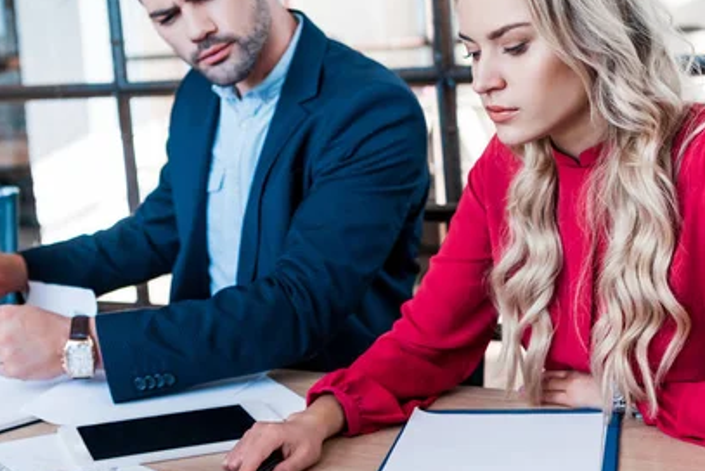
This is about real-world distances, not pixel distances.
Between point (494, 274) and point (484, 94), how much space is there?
270 mm

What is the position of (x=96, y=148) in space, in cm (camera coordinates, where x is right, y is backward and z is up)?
(-71, -338, 24)

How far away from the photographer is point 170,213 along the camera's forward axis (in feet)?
8.52

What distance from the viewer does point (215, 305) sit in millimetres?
1894

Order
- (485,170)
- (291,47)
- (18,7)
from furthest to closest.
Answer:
(18,7)
(291,47)
(485,170)

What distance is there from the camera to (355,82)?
7.24ft

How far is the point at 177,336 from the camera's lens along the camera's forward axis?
1.82 m

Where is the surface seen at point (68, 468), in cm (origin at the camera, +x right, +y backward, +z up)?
(-35, -151, -29)

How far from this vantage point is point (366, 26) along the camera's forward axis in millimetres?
2912

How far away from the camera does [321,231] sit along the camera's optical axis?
6.64ft

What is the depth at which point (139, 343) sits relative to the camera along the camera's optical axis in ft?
5.87

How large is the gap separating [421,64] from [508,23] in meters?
1.23

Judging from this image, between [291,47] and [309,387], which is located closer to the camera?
[309,387]

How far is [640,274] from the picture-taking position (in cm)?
161

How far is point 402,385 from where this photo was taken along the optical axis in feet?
5.57

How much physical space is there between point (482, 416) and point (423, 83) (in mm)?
1370

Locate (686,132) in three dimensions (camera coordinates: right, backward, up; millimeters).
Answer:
(442, -1640, 136)

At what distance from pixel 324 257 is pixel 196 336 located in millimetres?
282

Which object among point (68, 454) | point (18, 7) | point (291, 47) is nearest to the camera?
point (68, 454)

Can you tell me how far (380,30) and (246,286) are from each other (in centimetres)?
113

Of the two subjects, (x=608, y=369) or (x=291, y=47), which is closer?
(x=608, y=369)

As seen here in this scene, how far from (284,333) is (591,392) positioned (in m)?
0.50

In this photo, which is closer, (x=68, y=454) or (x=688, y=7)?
(x=68, y=454)
